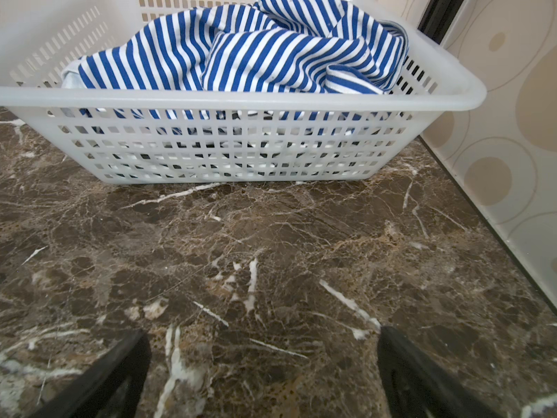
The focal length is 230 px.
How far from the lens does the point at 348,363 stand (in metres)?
0.158

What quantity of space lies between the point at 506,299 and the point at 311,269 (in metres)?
0.156

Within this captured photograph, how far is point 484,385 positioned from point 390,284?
0.243 ft

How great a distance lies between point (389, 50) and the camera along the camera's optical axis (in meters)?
0.210

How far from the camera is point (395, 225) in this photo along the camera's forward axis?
0.758ft

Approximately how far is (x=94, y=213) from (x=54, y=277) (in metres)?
0.057

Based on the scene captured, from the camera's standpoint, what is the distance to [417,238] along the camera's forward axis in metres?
0.225

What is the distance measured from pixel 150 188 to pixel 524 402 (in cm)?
31.6

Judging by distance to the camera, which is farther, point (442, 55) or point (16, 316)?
point (442, 55)

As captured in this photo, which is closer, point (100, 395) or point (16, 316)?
point (100, 395)

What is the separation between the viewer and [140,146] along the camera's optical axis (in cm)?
16.8

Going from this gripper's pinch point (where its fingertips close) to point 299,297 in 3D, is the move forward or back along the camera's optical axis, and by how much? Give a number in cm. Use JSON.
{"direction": "forward", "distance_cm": 8.4}

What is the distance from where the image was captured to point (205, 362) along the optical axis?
14.7 centimetres

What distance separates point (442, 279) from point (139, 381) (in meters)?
0.221

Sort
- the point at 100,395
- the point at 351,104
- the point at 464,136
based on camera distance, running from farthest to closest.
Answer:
the point at 464,136 > the point at 351,104 > the point at 100,395

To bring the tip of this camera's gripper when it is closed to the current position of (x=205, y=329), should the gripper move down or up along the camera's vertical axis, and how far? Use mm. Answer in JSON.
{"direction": "down", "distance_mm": 27}

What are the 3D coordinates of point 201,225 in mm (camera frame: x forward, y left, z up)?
(205, 69, -14)

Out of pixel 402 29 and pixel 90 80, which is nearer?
pixel 90 80

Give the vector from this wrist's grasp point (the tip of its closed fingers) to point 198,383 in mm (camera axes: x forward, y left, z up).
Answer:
(45, 43, -49)

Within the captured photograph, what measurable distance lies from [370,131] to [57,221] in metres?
0.269

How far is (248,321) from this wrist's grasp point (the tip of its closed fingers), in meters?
0.075

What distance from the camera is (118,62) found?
16.8 cm

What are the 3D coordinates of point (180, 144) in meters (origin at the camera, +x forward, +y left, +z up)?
(0.176, 0.076, 0.047)

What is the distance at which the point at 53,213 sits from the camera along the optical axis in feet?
0.635

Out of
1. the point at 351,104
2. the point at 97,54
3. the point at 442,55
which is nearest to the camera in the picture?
the point at 351,104

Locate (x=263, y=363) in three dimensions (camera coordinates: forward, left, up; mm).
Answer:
(151, 10, -93)

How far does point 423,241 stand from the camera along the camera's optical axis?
223 mm
